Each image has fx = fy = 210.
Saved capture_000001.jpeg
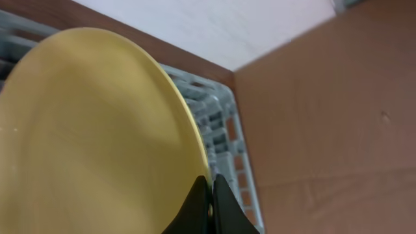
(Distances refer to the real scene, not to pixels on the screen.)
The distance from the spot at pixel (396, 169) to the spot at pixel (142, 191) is 0.564 m.
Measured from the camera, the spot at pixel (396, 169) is 0.455 m away.
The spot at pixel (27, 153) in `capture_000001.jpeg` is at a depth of 0.146 m.
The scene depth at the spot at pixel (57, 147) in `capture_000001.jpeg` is 0.145 m.
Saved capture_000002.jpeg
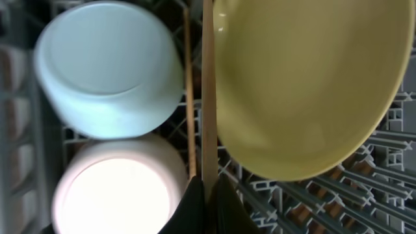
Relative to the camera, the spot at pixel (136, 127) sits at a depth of 0.169 m.
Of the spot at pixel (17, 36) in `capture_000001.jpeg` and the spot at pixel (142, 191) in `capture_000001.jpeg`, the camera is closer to the spot at pixel (142, 191) in `capture_000001.jpeg`.
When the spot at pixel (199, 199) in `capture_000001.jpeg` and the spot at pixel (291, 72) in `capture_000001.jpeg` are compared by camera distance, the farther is the spot at pixel (291, 72) in `capture_000001.jpeg`.
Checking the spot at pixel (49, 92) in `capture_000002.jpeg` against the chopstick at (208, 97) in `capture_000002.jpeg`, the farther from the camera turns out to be the spot at pixel (49, 92) in `capture_000002.jpeg`.
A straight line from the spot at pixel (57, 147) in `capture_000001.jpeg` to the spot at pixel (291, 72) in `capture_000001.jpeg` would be 0.626 m long.
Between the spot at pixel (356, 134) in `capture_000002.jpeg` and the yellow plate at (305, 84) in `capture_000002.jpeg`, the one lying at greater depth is the yellow plate at (305, 84) in `capture_000002.jpeg`.
